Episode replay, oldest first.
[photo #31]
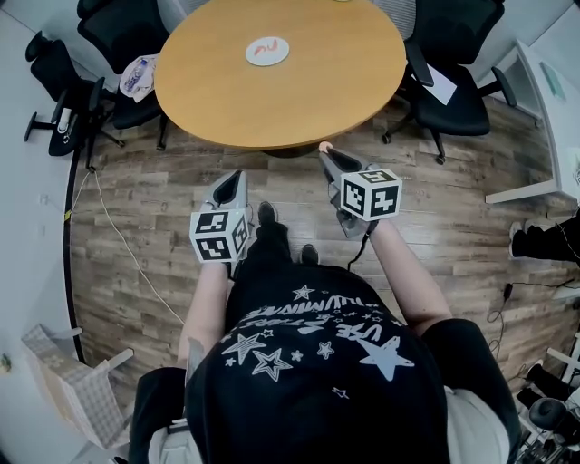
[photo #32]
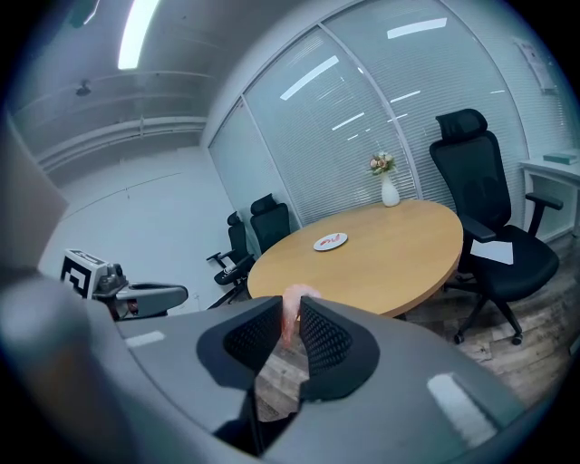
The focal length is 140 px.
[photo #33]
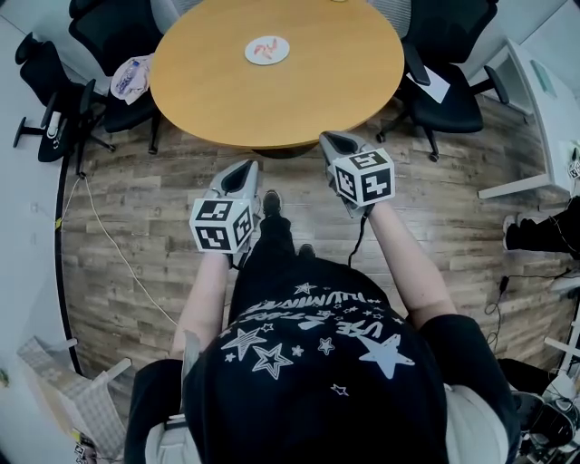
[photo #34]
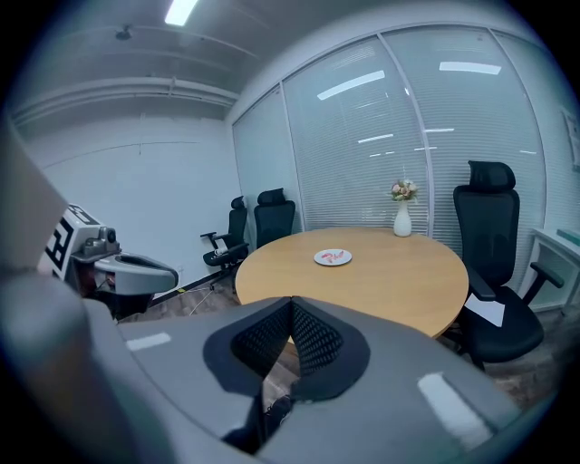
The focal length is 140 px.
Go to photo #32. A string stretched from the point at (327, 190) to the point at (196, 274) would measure 80.4in.
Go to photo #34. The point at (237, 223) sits 72.6in from the camera.
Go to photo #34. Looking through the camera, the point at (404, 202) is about 23.4in away.
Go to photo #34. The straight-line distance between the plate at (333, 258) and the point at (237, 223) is 63.7in.
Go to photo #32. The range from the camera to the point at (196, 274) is 66.8in.
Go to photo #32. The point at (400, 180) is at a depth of 30.5in.
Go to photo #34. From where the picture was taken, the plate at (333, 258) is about 21.4in away.
